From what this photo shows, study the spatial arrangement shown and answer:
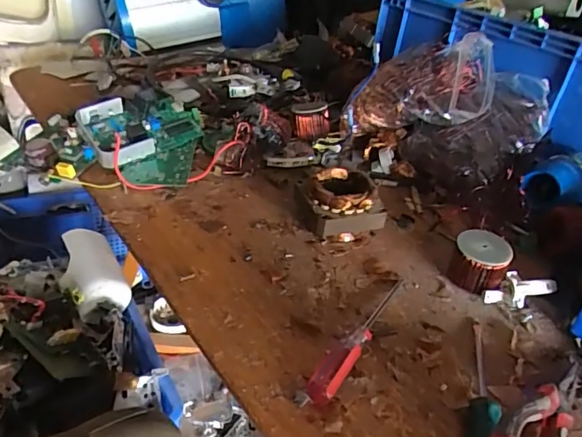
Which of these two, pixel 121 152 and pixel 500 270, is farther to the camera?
pixel 121 152

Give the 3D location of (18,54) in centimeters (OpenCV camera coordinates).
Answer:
(-68.7, -41.3, 122.5)

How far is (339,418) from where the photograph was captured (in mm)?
355

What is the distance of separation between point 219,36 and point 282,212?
883mm

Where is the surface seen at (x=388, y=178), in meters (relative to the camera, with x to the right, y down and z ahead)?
(0.130, -0.054, 0.648)

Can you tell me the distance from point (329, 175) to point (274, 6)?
2.820 feet

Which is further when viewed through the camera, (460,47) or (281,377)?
(460,47)

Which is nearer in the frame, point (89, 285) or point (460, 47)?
point (460, 47)

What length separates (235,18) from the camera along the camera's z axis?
49.16 inches

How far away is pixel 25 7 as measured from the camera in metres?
1.31

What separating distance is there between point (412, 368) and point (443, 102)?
0.38m

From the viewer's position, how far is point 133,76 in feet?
2.85

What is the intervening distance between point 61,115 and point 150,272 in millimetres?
360

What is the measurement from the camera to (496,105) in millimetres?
640

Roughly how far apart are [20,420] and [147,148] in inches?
16.51

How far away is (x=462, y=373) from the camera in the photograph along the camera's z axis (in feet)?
1.31

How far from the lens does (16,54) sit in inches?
48.19

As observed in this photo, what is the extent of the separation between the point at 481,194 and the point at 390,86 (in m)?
0.21

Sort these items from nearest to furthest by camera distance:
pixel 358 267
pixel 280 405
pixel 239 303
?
1. pixel 280 405
2. pixel 239 303
3. pixel 358 267

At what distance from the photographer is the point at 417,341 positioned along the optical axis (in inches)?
16.63

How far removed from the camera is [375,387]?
1.247 feet

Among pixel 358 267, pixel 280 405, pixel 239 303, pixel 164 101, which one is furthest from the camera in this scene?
pixel 164 101

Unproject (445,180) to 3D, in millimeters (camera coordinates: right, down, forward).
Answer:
(196, -48, 617)
